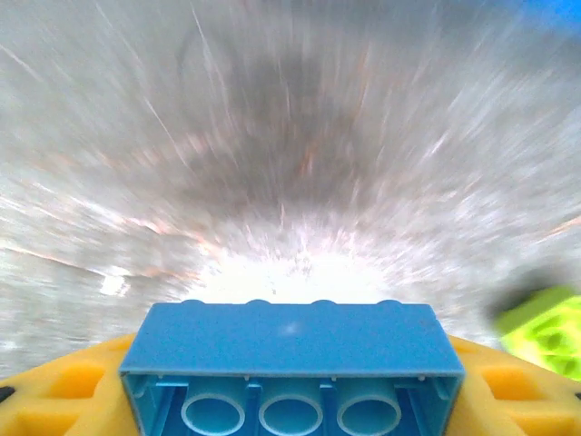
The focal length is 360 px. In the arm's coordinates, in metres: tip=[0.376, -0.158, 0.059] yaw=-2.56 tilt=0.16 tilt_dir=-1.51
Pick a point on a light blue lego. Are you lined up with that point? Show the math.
Light blue lego: at (290, 341)
Spot straight below the gripper: (290, 351)
Offset right in the picture ~ -0.002 m
Offset up in the picture ~ 0.018 m
Picture right, in the arm's axes = (cos(yaw), sin(yaw)) = (cos(-2.56), sin(-2.56)) = (-0.836, -0.549)
Picture up, in the arm's axes = (-sin(yaw), cos(yaw)) = (0.549, -0.836)
Move = offset right * picture right + offset up * picture up = -0.002 * (-0.836, -0.549) + 0.018 * (0.549, -0.836) = (0.012, -0.014) m
New position = tip + move = (0.376, -0.158) + (0.012, -0.014) = (0.388, -0.172) m
Distance to move = sqrt(0.012**2 + (-0.014)**2) = 0.018 m
Lined up (within 0.02 m)? 0.018 < 0.02, so yes
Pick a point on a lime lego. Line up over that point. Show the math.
Lime lego: at (545, 331)
Spot straight below the gripper: (290, 351)
Offset right in the picture ~ 0.101 m
Offset up in the picture ~ -0.025 m (measured parallel to the ground, though from here the point appears above the landing spot)
Picture right, in the arm's axes = (cos(yaw), sin(yaw)) = (cos(-2.56), sin(-2.56)) = (-0.836, -0.549)
Picture up, in the arm's axes = (-sin(yaw), cos(yaw)) = (0.549, -0.836)
Move = offset right * picture right + offset up * picture up = 0.101 * (-0.836, -0.549) + (-0.025) * (0.549, -0.836) = (-0.098, -0.035) m
New position = tip + move = (0.376, -0.158) + (-0.098, -0.035) = (0.278, -0.193) m
Distance to move = sqrt((-0.098)**2 + (-0.035)**2) = 0.104 m
Lined up before moving (within 0.02 m)? 0.104 >= 0.02, so no
